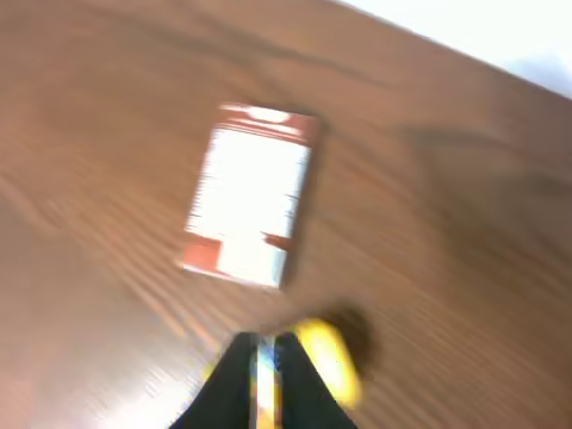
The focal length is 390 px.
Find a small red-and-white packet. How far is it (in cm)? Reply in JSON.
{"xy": [240, 225], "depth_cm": 31.3}
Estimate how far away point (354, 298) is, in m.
0.311
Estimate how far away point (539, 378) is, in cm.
27.7
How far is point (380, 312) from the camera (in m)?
0.305
